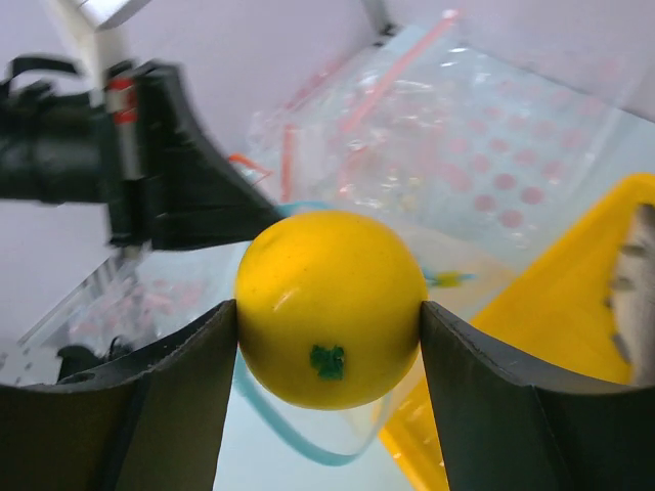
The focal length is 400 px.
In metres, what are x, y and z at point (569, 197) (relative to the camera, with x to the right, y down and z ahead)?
(0.292, -0.062, 0.488)

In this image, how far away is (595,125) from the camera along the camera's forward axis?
505 millimetres

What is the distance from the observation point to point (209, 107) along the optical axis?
70.8cm

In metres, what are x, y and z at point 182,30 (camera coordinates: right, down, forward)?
(-0.230, -0.335, 0.610)

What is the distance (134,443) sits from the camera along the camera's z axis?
0.226 ft

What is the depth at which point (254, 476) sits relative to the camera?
0.468 meters

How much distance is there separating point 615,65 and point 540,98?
101 millimetres

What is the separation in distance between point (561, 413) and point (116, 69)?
0.223 m

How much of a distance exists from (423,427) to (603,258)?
273 mm

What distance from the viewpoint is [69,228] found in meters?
0.727

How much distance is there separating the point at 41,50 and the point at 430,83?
0.562 m

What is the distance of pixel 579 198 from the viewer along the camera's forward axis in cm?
48.3

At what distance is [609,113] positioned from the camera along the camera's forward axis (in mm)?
496

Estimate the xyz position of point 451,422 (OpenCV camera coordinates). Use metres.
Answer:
(0.033, 0.048, 0.109)

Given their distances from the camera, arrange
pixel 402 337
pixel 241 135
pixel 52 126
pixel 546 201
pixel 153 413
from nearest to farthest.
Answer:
pixel 153 413
pixel 402 337
pixel 52 126
pixel 546 201
pixel 241 135

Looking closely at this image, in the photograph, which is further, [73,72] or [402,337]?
[73,72]

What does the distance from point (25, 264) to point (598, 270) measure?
0.907m

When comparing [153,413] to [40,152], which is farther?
[40,152]

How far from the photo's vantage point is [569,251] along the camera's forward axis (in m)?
0.420

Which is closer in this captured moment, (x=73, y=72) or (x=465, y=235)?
(x=73, y=72)

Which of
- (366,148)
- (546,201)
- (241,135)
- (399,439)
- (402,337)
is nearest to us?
(402,337)

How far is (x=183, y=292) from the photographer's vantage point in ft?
2.084

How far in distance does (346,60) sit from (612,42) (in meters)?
0.453
